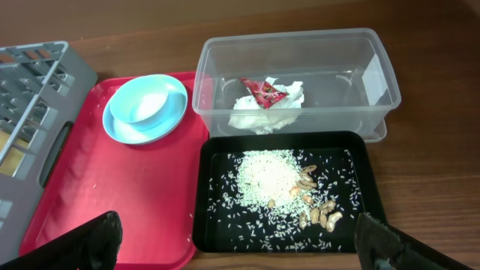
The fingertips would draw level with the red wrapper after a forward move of 36.6 cm.
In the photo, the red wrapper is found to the right of the gripper.
